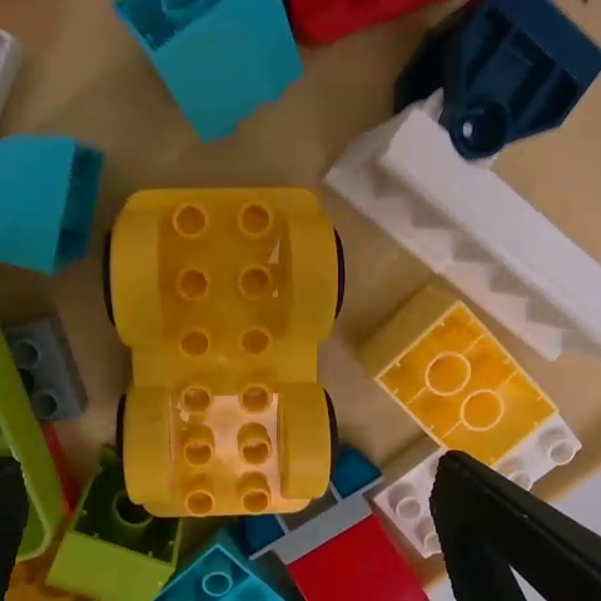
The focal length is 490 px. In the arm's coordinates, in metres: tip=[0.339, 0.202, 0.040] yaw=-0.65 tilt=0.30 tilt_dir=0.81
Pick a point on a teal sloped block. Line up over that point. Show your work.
Teal sloped block: pixel (11, 202)
Where the gripper would land: (225, 402)
Error right in the picture ≈ -0.050 m
Error up in the picture ≈ 0.055 m
Picture right, in the arm's axes = (cos(yaw), sin(yaw)) = (cos(-0.65), sin(-0.65)) = (0.796, -0.605)
Picture up, in the arm's axes = (-sin(yaw), cos(yaw)) = (0.605, 0.796)
Move = error right · picture right + error up · picture up = -0.050 · (0.796, -0.605) + 0.055 · (0.605, 0.796) = (-0.007, 0.074) m
Target = tip + move = (0.339, 0.202) + (-0.007, 0.074) = (0.332, 0.276) m
Distance to move = √((-0.007)² + 0.074²) = 0.074 m
Lined up before the move (within 0.02 m)? 0.074 ≥ 0.02, so no
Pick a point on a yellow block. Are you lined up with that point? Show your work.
Yellow block: pixel (450, 377)
Where the gripper would land: (225, 402)
Error right in the picture ≈ 0.066 m
Error up in the picture ≈ 0.005 m
Picture right, in the arm's axes = (cos(yaw), sin(yaw)) = (cos(-0.65), sin(-0.65)) = (0.796, -0.605)
Picture up, in the arm's axes = (-sin(yaw), cos(yaw)) = (0.605, 0.796)
Move = error right · picture right + error up · picture up = 0.066 · (0.796, -0.605) + 0.005 · (0.605, 0.796) = (0.056, -0.036) m
Target = tip + move = (0.339, 0.202) + (0.056, -0.036) = (0.395, 0.166) m
Distance to move = √(0.056² + (-0.036)²) = 0.067 m
Lined up (within 0.02 m)? 0.067 ≥ 0.02, so no
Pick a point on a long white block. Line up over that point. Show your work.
Long white block: pixel (493, 239)
Where the gripper would land: (225, 402)
Error right in the picture ≈ 0.064 m
Error up in the picture ≈ 0.046 m
Picture right, in the arm's axes = (cos(yaw), sin(yaw)) = (cos(-0.65), sin(-0.65)) = (0.796, -0.605)
Picture up, in the arm's axes = (-sin(yaw), cos(yaw)) = (0.605, 0.796)
Move = error right · picture right + error up · picture up = 0.064 · (0.796, -0.605) + 0.046 · (0.605, 0.796) = (0.079, -0.002) m
Target = tip + move = (0.339, 0.202) + (0.079, -0.002) = (0.418, 0.200) m
Distance to move = √(0.079² + (-0.002)²) = 0.079 m
Lined up before the move (within 0.02 m)? 0.079 ≥ 0.02, so no
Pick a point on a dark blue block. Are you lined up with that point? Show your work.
Dark blue block: pixel (525, 75)
Where the gripper would land: (225, 402)
Error right in the picture ≈ 0.071 m
Error up in the picture ≈ 0.084 m
Picture right, in the arm's axes = (cos(yaw), sin(yaw)) = (cos(-0.65), sin(-0.65)) = (0.796, -0.605)
Picture up, in the arm's axes = (-sin(yaw), cos(yaw)) = (0.605, 0.796)
Move = error right · picture right + error up · picture up = 0.071 · (0.796, -0.605) + 0.084 · (0.605, 0.796) = (0.107, 0.024) m
Target = tip + move = (0.339, 0.202) + (0.107, 0.024) = (0.446, 0.226) m
Distance to move = √(0.107² + 0.024²) = 0.110 m
Lined up (within 0.02 m)? 0.110 ≥ 0.02, so no
